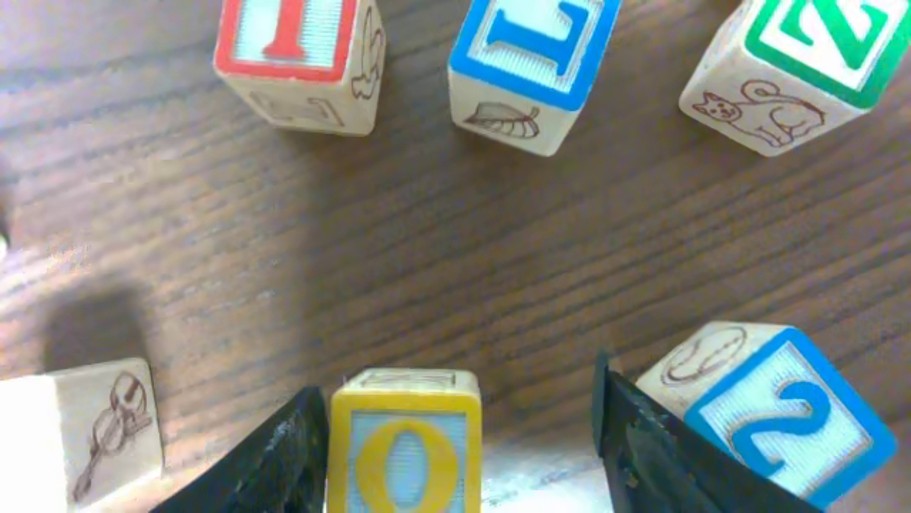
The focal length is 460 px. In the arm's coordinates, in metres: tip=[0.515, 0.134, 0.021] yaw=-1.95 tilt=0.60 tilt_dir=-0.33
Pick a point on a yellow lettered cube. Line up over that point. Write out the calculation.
Yellow lettered cube: pixel (406, 411)
Spot straight below the gripper: (449, 424)
Gap right in the image: about -0.008 m
Gap up in the image: about 0.003 m
Image right, in the arm's axes = (cos(yaw), sin(yaw)) = (cos(-1.95), sin(-1.95)) = (-0.370, -0.929)
Image up, in the arm's axes = (-sin(yaw), cos(yaw)) = (0.929, -0.370)
Move = gap right * image right + gap up * image up = -0.008 * (-0.370, -0.929) + 0.003 * (0.929, -0.370) = (0.006, 0.006) m
New position = tip + move = (0.515, 0.134) + (0.006, 0.006) = (0.521, 0.140) m
Distance to move = sqrt(0.006^2 + 0.006^2) = 0.008 m
Lined up before the move (within 0.02 m)? 0.008 < 0.02, so yes
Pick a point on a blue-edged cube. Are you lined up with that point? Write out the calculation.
Blue-edged cube: pixel (530, 49)
Spot straight below the gripper: (449, 424)
Gap right in the image: about 0.017 m
Gap up in the image: about 0.077 m
Image right, in the arm's axes = (cos(yaw), sin(yaw)) = (cos(-1.95), sin(-1.95)) = (-0.370, -0.929)
Image up, in the arm's axes = (-sin(yaw), cos(yaw)) = (0.929, -0.370)
Move = gap right * image right + gap up * image up = 0.017 * (-0.370, -0.929) + 0.077 * (0.929, -0.370) = (0.065, -0.044) m
New position = tip + move = (0.515, 0.134) + (0.065, -0.044) = (0.580, 0.090) m
Distance to move = sqrt(0.065^2 + (-0.044)^2) = 0.078 m
Lined up (within 0.02 m)? 0.078 >= 0.02, so no
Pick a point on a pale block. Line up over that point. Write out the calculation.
Pale block: pixel (80, 439)
Spot straight below the gripper: (449, 424)
Gap right in the image: about -0.077 m
Gap up in the image: about -0.004 m
Image right, in the arm's axes = (cos(yaw), sin(yaw)) = (cos(-1.95), sin(-1.95)) = (-0.370, -0.929)
Image up, in the arm's axes = (-sin(yaw), cos(yaw)) = (0.929, -0.370)
Move = gap right * image right + gap up * image up = -0.077 * (-0.370, -0.929) + (-0.004) * (0.929, -0.370) = (0.025, 0.073) m
New position = tip + move = (0.515, 0.134) + (0.025, 0.073) = (0.540, 0.207) m
Distance to move = sqrt(0.025^2 + 0.073^2) = 0.077 m
Lined up before the move (within 0.02 m)? 0.077 >= 0.02, so no
